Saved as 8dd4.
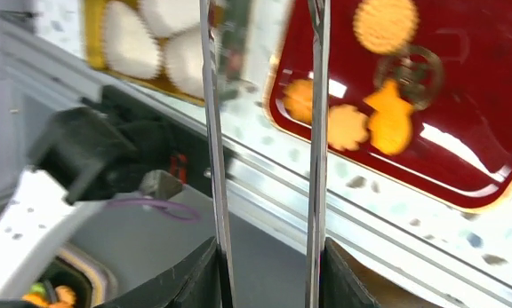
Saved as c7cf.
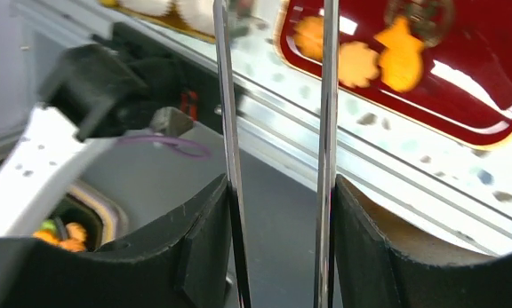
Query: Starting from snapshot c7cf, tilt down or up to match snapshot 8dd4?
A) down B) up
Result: B
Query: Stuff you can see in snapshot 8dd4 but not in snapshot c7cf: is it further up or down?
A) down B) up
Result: B
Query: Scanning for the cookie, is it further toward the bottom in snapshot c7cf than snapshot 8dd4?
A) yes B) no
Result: B
